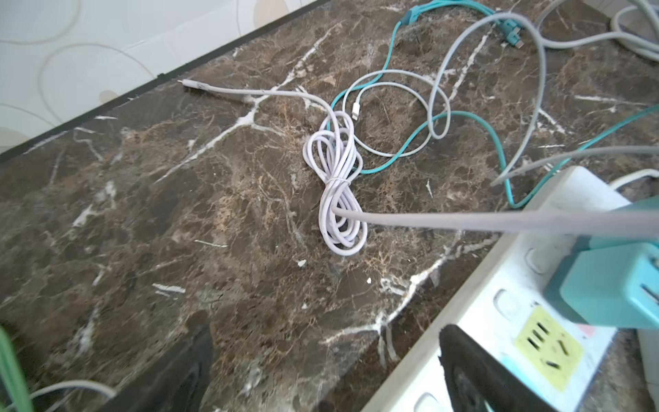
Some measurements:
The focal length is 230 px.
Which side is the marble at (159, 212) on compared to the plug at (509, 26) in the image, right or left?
left
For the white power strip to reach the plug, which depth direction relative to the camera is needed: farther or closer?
farther
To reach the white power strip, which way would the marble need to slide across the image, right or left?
right
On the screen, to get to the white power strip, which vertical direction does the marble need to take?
down
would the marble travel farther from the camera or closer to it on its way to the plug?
farther
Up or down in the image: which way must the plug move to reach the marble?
down
